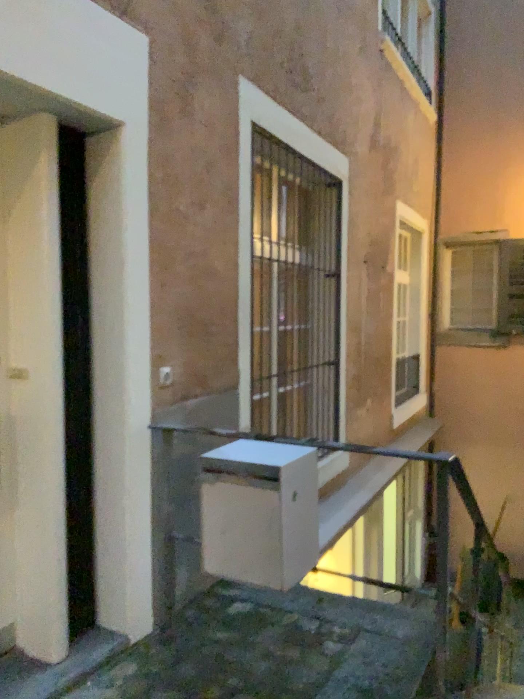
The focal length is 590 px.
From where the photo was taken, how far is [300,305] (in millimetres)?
3873

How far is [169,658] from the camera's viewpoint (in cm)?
224

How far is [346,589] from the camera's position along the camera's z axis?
114 inches

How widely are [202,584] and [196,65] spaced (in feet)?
7.98

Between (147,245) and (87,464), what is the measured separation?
3.01 feet

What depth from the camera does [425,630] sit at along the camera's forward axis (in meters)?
2.44

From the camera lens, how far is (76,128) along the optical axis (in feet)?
7.37

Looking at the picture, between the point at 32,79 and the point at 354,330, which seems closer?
the point at 32,79

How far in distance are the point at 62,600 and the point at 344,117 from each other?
384cm

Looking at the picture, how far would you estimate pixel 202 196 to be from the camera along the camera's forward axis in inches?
109

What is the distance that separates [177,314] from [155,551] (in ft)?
3.35

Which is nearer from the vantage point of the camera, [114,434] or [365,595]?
[114,434]

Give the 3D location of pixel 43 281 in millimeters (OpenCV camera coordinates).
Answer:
(-782, -218, 2109)

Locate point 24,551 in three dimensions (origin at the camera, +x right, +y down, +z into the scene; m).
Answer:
(-0.87, 0.77, 2.16)

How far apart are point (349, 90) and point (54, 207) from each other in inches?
130

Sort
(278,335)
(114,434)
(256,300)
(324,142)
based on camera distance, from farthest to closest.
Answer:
(324,142)
(278,335)
(256,300)
(114,434)

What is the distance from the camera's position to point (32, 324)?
7.02 feet

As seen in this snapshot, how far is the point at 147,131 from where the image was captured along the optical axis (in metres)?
2.39

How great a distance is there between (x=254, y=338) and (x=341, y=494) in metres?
1.71

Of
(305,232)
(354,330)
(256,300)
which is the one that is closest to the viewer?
(256,300)

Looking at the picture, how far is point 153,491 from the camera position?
2.46m

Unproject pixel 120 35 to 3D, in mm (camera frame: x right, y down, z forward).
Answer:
(-528, -1148, 2197)
